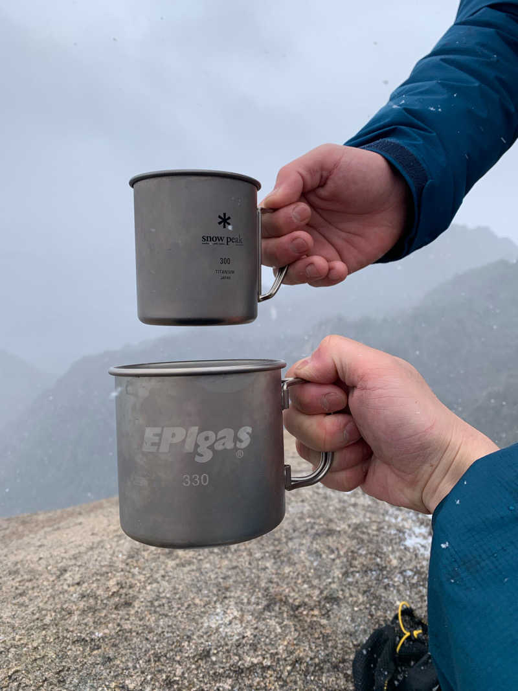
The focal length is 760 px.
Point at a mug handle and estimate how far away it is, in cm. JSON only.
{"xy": [323, 455], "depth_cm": 39.1}
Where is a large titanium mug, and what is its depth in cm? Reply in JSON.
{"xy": [202, 451], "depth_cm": 31.2}
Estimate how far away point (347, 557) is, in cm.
59.7
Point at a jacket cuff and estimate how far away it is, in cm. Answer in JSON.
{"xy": [414, 184], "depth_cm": 45.2}
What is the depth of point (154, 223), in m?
0.339
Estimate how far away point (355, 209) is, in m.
0.479
